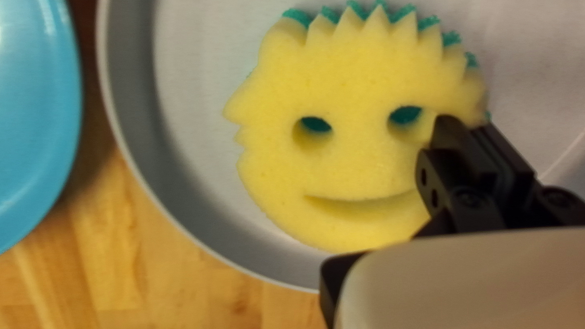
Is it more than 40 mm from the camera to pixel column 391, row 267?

yes

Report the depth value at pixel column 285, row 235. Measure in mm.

237 mm

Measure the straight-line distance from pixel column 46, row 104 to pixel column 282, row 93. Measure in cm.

11.3 cm

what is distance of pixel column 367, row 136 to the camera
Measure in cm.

15.5 cm

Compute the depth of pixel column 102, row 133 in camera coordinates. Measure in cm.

20.0 cm

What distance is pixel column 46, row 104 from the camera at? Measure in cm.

18.7 cm

